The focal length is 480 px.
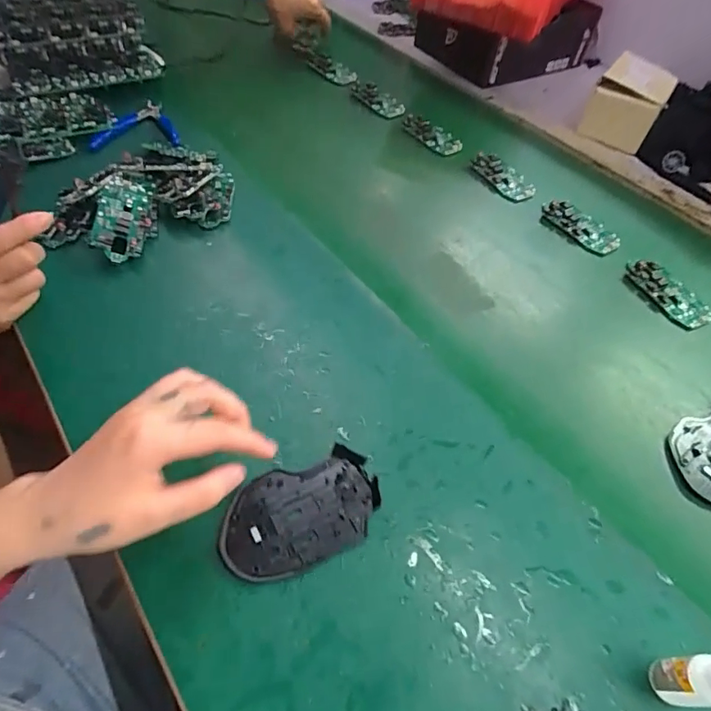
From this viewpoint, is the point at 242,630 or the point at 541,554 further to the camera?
the point at 541,554

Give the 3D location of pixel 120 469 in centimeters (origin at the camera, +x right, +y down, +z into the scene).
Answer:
(-13.5, 6.5, 27.3)

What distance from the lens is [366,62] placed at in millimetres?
864

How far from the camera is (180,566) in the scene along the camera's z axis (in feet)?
1.07

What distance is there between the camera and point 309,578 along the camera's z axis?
32.2cm

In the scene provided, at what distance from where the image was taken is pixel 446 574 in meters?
0.33

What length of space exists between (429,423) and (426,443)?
19mm

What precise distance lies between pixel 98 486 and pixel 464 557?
0.792 ft

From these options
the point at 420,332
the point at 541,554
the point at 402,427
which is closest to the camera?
the point at 541,554

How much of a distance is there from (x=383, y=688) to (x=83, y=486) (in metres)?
0.21

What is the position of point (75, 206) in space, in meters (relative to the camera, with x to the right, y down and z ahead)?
(-0.299, -0.160, 0.511)

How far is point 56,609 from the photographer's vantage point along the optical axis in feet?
1.37

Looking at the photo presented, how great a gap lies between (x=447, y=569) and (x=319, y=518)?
9.6cm

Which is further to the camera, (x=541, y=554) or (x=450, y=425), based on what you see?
(x=450, y=425)

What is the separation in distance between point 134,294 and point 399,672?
39.5 centimetres

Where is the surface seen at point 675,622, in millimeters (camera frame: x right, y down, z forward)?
(210, 176, 320)

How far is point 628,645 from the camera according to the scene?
0.31 metres

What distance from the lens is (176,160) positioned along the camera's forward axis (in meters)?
0.58

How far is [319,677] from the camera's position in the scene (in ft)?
0.96

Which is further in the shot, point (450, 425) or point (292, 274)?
point (292, 274)

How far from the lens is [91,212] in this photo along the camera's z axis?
518mm

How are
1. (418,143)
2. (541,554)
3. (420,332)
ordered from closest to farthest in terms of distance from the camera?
1. (541,554)
2. (420,332)
3. (418,143)

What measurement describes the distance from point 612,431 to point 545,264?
0.686 ft
